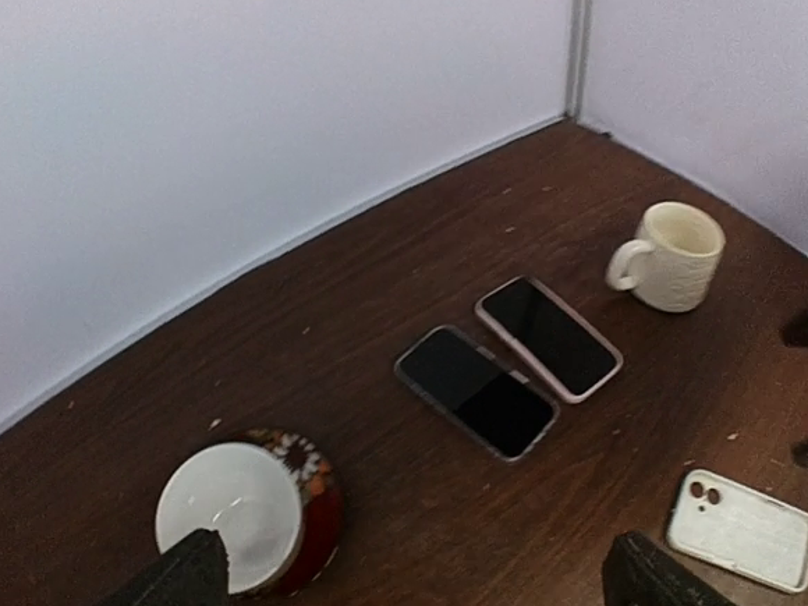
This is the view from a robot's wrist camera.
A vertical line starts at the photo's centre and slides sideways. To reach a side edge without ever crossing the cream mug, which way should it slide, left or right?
left

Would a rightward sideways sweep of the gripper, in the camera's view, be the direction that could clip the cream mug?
yes

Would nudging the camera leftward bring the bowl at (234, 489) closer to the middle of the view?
yes

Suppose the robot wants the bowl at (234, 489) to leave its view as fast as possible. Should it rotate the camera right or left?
right

